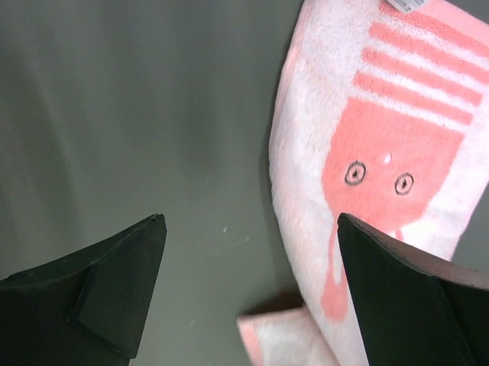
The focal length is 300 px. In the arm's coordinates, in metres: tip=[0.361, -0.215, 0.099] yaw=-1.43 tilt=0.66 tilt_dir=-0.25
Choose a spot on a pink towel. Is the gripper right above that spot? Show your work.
Pink towel: pixel (379, 140)
Going straight down, the gripper lands at: (221, 182)
Error right in the picture ≈ 0.131 m
Error up in the picture ≈ 0.027 m
Picture right, in the arm's axes = (cos(yaw), sin(yaw)) = (cos(-1.43), sin(-1.43)) = (0.140, -0.990)
Picture up, in the arm's axes = (-sin(yaw), cos(yaw)) = (0.990, 0.140)
Move = error right × picture right + error up × picture up = 0.131 × (0.140, -0.990) + 0.027 × (0.990, 0.140) = (0.045, -0.126) m
Target = tip + move = (0.361, -0.215) + (0.045, -0.126) = (0.406, -0.341) m
Distance to move = √(0.045² + (-0.126)²) = 0.134 m
Lined up (within 0.02 m)? 0.134 ≥ 0.02, so no
